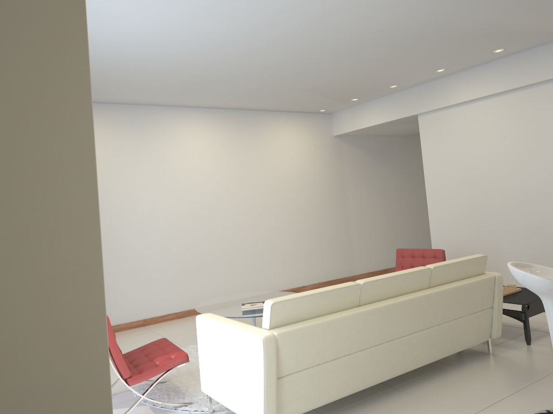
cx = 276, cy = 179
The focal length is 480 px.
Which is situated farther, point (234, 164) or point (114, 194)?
point (234, 164)

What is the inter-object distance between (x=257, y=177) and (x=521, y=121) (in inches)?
158

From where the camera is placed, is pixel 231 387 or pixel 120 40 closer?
pixel 231 387

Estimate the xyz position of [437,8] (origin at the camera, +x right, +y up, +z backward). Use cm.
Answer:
(148, 156, -438)

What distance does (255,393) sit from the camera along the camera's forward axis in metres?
2.97

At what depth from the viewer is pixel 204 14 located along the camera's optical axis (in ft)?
13.3

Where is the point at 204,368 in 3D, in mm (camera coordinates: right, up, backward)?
(-540, -1424, -3583)

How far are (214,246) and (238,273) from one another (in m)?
0.60

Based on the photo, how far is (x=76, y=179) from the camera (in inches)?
36.8

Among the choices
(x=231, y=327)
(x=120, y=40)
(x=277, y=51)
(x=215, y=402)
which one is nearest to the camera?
(x=231, y=327)

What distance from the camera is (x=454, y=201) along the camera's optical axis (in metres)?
7.04

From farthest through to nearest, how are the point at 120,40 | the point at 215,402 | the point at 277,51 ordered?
the point at 277,51 > the point at 120,40 > the point at 215,402

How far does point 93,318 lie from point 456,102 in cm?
675

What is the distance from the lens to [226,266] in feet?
24.8

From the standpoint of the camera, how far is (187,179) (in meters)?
7.34

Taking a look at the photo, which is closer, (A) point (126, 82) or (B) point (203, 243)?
(A) point (126, 82)

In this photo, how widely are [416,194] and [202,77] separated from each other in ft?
19.8

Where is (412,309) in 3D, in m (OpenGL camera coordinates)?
(1.04, -1.00, -3.65)

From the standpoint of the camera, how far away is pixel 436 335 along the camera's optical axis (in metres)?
3.85

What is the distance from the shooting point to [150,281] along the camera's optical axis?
22.5ft

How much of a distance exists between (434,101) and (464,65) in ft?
2.66

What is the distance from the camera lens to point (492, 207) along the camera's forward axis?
655 centimetres

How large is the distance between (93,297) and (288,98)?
680 cm
